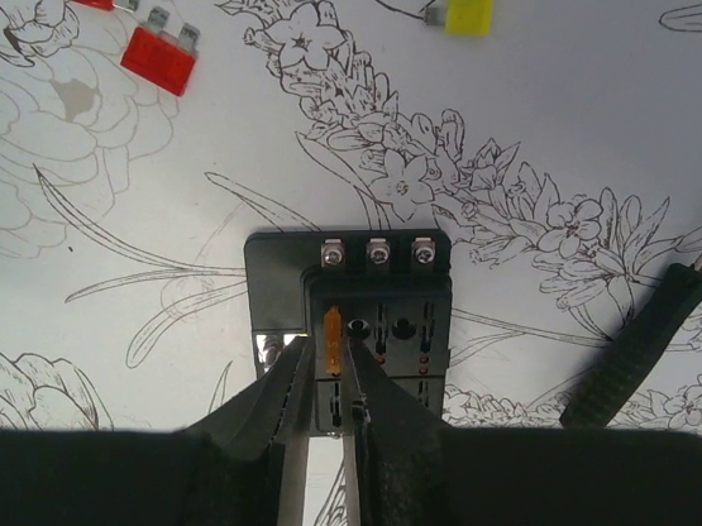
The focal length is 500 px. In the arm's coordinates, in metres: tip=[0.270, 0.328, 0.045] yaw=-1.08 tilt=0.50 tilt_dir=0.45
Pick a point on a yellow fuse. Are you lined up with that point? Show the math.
Yellow fuse: at (469, 14)
Spot straight below the gripper: (316, 320)
Gap right in the image ~ 0.046 m
Gap up in the image ~ 0.093 m
Image right, in the arm's axes = (cos(yaw), sin(yaw)) = (cos(-1.08), sin(-1.08)) = (0.471, -0.882)
Image up, in the arm's axes = (-sin(yaw), cos(yaw)) = (0.882, 0.471)
Move = gap right * image right + gap up * image up = 0.046 * (0.471, -0.882) + 0.093 * (0.882, 0.471) = (0.104, 0.003) m
Goal = tip + move = (0.270, 0.328) + (0.104, 0.003) = (0.374, 0.331) m
Distance to move = sqrt(0.104**2 + 0.003**2) = 0.104 m
Lined up (within 0.02 m)? 0.104 >= 0.02, so no
